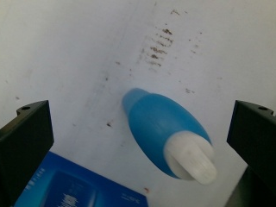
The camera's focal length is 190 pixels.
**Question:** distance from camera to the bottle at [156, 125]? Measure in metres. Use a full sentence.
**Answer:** Measured from the camera, the bottle at [156, 125] is 0.149 m away.

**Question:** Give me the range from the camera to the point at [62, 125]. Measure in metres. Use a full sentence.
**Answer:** The camera is separated from the point at [62, 125] by 0.302 m.

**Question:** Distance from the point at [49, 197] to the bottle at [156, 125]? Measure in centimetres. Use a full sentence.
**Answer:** The distance separating the bottle at [156, 125] and the point at [49, 197] is roughly 15.7 cm.

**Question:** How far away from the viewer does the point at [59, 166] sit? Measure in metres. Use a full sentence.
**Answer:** From where the picture was taken, the point at [59, 166] is about 0.274 m away.

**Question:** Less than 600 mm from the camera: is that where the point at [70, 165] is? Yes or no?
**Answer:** Yes

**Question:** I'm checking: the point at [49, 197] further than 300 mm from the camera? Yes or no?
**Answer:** No

